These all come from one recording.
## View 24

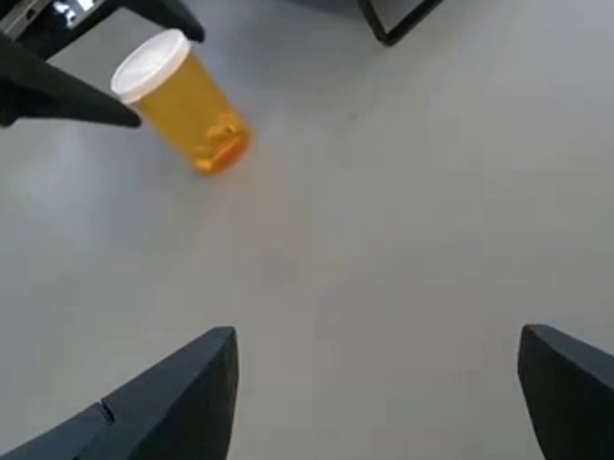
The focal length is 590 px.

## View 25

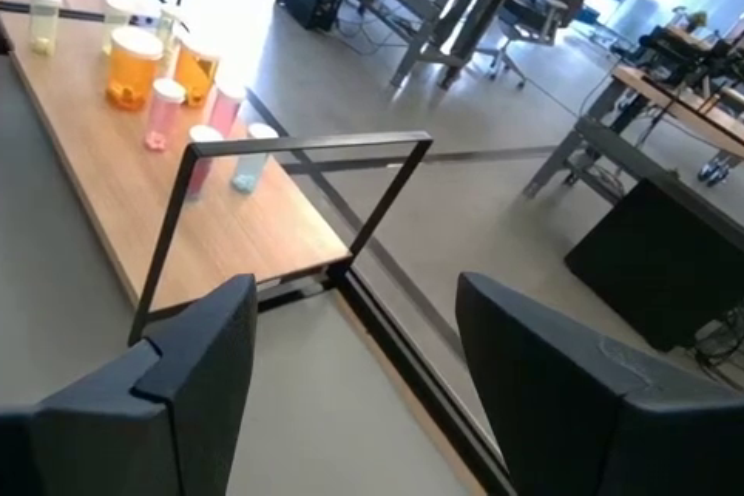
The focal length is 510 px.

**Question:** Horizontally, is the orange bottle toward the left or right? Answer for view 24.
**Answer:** left

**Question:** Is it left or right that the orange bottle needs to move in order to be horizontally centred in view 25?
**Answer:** right

